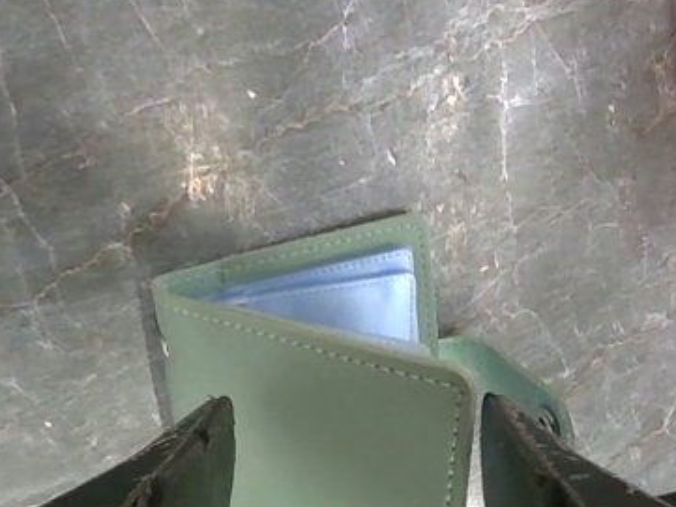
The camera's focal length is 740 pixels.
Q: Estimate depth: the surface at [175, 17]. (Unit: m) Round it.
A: Roughly 0.17 metres from the viewpoint.
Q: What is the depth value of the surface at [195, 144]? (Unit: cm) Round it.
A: 17 centimetres.
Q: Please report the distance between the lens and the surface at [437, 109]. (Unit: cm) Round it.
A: Roughly 20 centimetres from the viewpoint.
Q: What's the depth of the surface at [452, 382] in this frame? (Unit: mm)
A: Estimated at 125 millimetres.
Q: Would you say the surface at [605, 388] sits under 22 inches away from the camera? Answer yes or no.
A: Yes
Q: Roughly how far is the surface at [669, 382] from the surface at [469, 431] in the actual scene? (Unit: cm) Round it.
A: It's about 18 centimetres.
